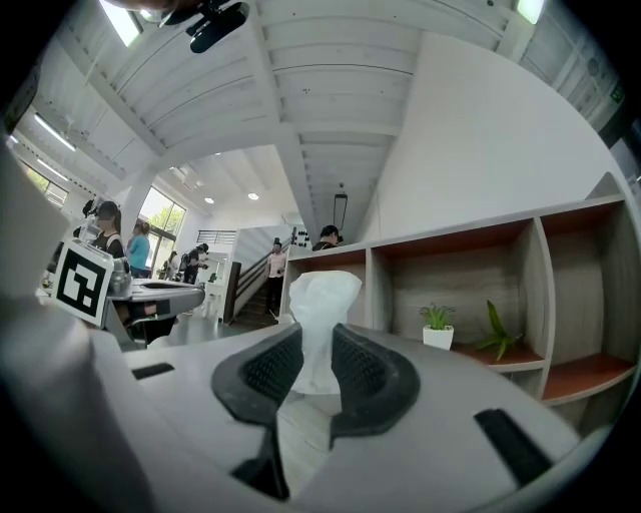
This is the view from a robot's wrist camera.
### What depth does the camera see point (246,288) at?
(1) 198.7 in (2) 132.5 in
(2)

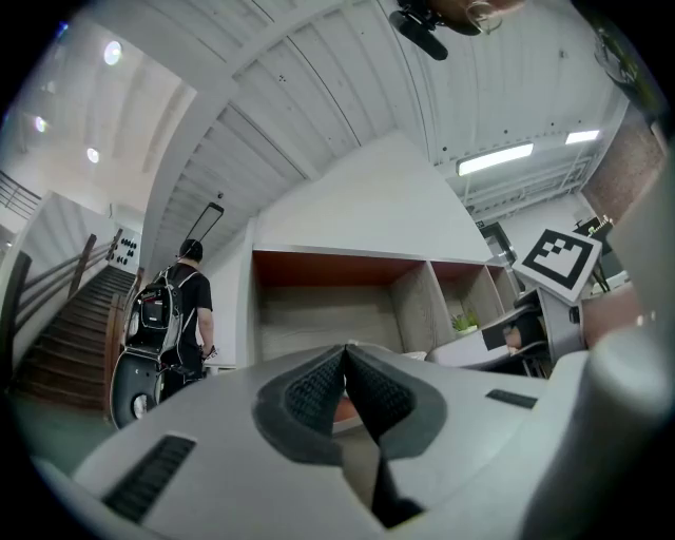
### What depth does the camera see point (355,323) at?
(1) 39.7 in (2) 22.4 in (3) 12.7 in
(3)

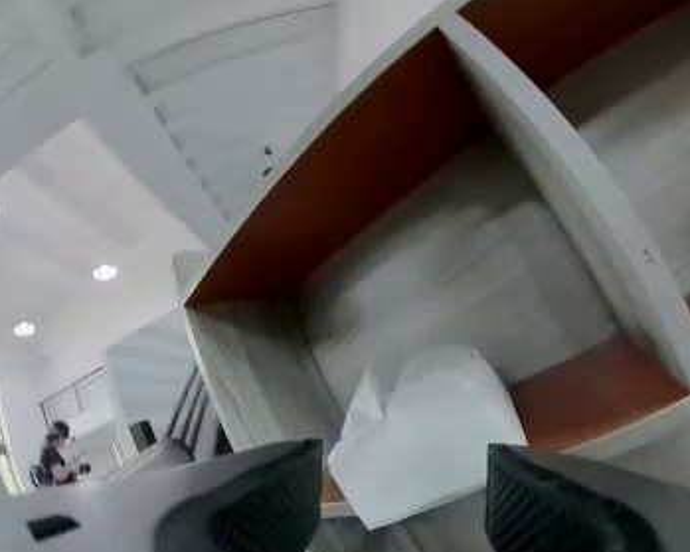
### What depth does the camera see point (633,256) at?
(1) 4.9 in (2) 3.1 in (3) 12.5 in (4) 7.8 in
(2)

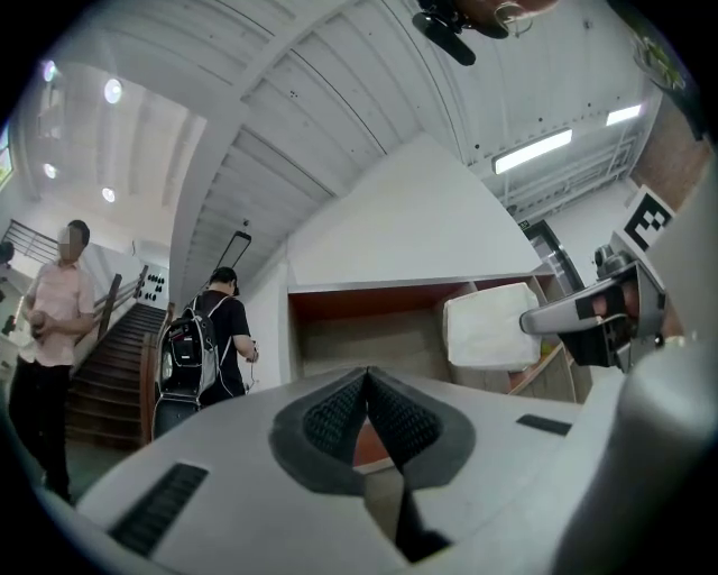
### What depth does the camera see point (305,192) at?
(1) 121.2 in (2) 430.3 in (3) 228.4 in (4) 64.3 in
(4)

